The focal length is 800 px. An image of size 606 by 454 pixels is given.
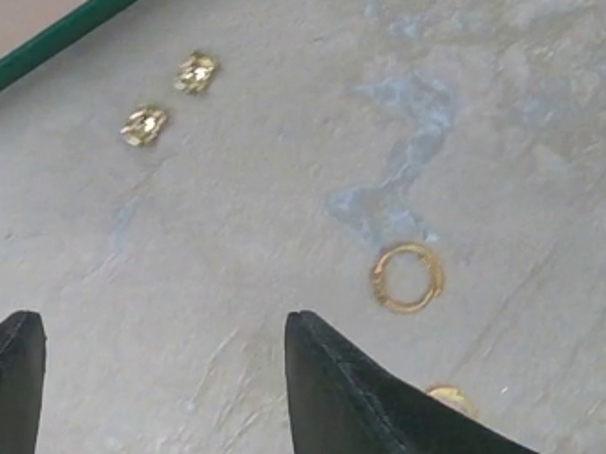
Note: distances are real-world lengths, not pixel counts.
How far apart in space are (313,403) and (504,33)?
176mm

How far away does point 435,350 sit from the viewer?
10.53 inches

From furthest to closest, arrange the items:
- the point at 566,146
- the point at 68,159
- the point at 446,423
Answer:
the point at 566,146
the point at 68,159
the point at 446,423

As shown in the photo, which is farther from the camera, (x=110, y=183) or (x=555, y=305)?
(x=555, y=305)

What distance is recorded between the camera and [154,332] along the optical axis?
0.835ft

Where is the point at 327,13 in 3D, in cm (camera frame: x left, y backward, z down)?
(-0.7, -25.3, -6.6)

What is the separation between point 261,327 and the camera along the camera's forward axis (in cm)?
25.9

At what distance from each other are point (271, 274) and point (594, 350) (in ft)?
0.355

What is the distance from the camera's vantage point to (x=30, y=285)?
247mm

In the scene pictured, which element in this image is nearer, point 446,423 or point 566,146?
point 446,423

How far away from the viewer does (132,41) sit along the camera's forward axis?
0.246 metres

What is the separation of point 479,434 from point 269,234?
0.168 meters

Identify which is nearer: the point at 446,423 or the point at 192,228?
the point at 446,423

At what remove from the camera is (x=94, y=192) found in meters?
0.248

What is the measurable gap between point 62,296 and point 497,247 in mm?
141

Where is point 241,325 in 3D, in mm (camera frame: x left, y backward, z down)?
(21, -258, 32)

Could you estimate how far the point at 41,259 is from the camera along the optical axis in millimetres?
247

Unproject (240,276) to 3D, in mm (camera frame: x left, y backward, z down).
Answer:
(21, -257, 16)

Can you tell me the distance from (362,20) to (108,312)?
123 millimetres

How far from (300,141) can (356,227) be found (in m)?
0.033

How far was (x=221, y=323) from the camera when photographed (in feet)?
0.843

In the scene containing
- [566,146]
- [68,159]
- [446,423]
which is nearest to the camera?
[446,423]

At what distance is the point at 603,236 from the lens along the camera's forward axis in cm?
27.2
